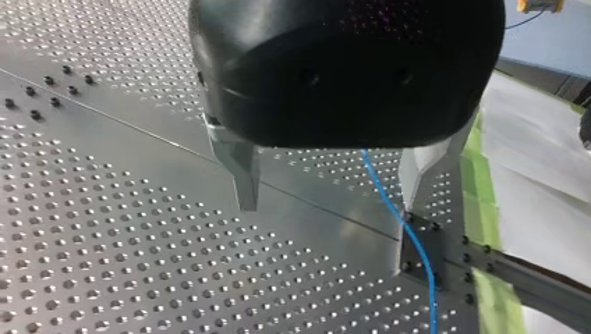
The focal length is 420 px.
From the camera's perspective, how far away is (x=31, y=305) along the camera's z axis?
31.5cm

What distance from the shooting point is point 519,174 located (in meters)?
0.689

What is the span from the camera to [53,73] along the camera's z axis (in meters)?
0.510

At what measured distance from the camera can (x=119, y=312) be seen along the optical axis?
33.2 cm

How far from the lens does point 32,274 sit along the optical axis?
0.332 metres

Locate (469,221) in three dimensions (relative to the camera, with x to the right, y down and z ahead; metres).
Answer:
(0.220, 0.055, 0.555)

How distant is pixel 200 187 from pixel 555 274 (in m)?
0.450

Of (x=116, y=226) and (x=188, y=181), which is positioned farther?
(x=188, y=181)

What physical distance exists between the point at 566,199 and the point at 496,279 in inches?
11.57

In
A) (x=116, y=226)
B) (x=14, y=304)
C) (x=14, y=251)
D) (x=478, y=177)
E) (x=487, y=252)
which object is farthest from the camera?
(x=478, y=177)

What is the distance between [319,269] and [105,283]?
194mm

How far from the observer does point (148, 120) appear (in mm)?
503

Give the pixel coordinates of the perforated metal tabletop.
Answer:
(105, 244)

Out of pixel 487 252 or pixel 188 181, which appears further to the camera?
pixel 487 252

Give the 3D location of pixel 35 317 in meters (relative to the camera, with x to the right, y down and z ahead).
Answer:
(-0.194, 0.101, 0.310)

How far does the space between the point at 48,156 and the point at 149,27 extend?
12.57 inches

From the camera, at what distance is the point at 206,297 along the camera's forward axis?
0.363 metres

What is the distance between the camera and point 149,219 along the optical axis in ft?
1.321
